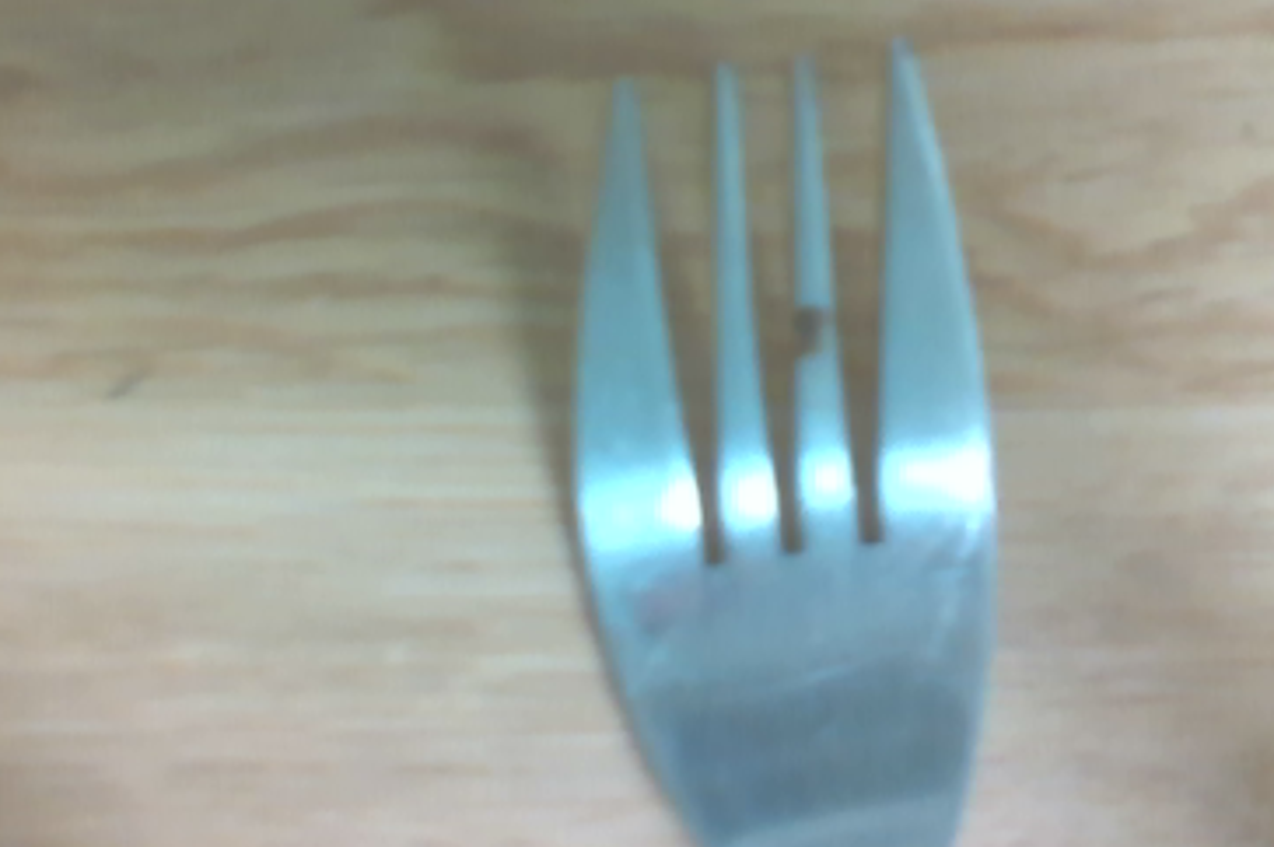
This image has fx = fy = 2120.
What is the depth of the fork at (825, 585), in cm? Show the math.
Real size ≈ 2.8 cm
Opposite edges: (589, 604), (997, 572)
Size in pixels = sqrt((997 - 589)^2 + (604 - 572)^2) = 409 px
Distance = focal length * real size / size in pixels = 2120 * 2.8 / 409 = 14.5 cm
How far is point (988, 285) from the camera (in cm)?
14.8
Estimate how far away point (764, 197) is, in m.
0.148
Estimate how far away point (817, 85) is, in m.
0.148
